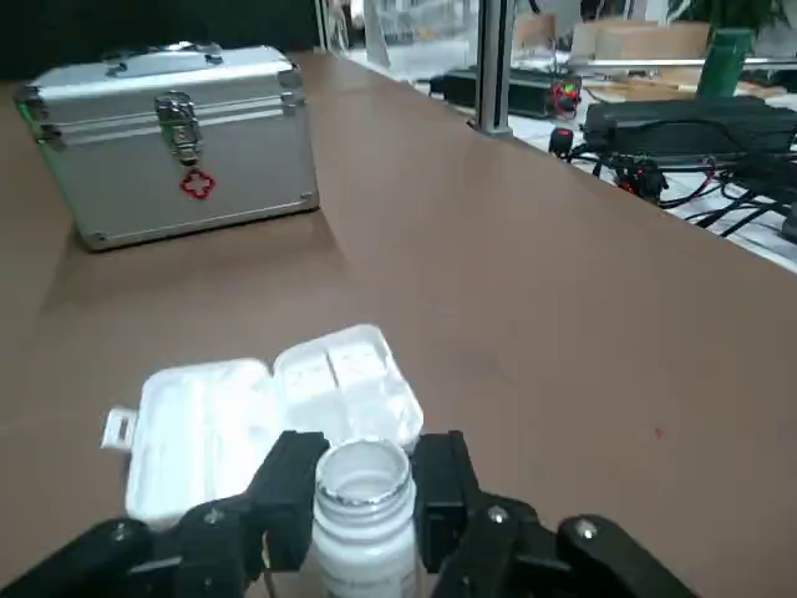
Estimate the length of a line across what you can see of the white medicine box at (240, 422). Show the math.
Real size ~ 15.3 cm
Edge pixels: (131, 453), (403, 377)
Apparent size = sqrt((403 - 131)**2 + (453 - 377)**2) = 282 px
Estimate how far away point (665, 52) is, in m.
1.138
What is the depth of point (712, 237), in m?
0.463
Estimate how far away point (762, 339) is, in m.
0.339
